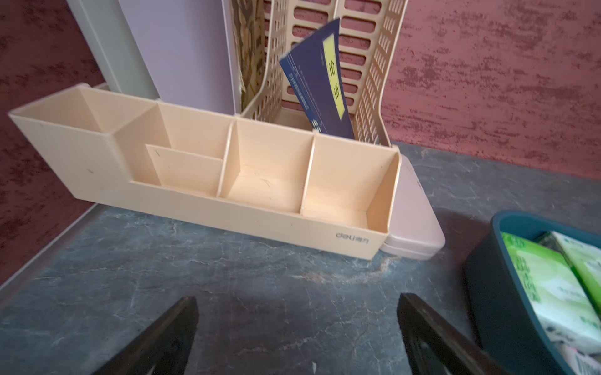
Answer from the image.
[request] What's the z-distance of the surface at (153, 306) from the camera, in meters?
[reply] 0.169 m from the camera.
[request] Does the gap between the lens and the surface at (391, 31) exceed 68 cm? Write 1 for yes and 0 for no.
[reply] 0
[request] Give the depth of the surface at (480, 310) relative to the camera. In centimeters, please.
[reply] It's roughly 18.5 cm from the lens.
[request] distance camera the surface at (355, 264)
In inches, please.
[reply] Its depth is about 8.6 in.
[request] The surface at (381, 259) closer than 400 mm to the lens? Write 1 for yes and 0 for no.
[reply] 1
